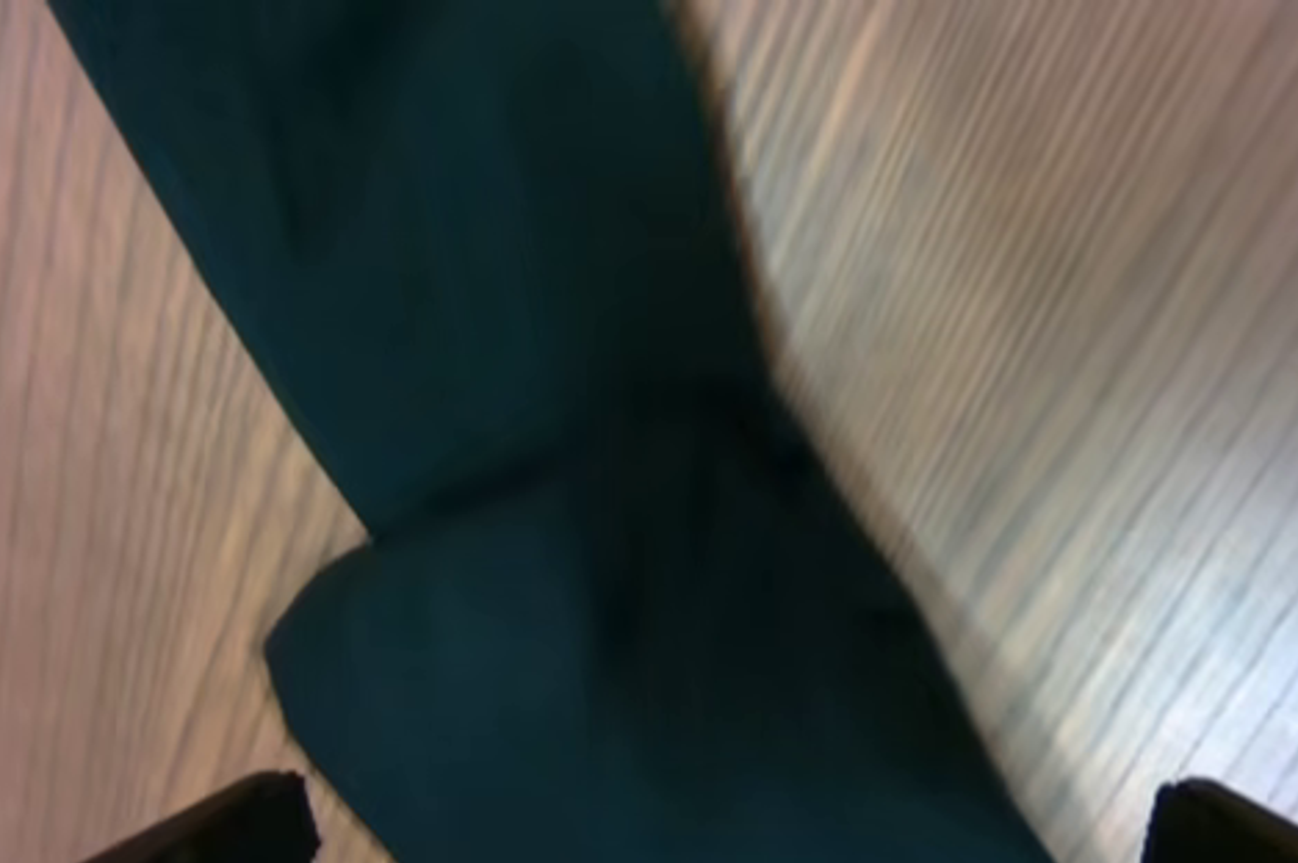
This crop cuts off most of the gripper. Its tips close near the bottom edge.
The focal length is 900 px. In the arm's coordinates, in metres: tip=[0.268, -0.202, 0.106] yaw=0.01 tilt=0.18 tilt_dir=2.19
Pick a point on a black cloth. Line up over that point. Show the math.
Black cloth: at (621, 706)
Going straight down, the gripper lands at: (785, 503)
Gap right in the picture ≈ -0.040 m
Gap up in the picture ≈ -0.054 m
Picture right, in the arm's axes = (cos(yaw), sin(yaw)) = (cos(0.01), sin(0.01)) = (1.000, 0.010)
Picture up, in the arm's axes = (-sin(yaw), cos(yaw)) = (-0.010, 1.000)
Move = gap right × picture right + gap up × picture up = -0.040 × (1.000, 0.010) + (-0.054) × (-0.010, 1.000) = (-0.039, -0.054) m
Goal = tip + move = (0.268, -0.202) + (-0.039, -0.054) = (0.229, -0.256) m
Distance to move = √((-0.039)² + (-0.054)²) = 0.067 m
Already lined up (within 0.02 m)? 0.067 ≥ 0.02, so no
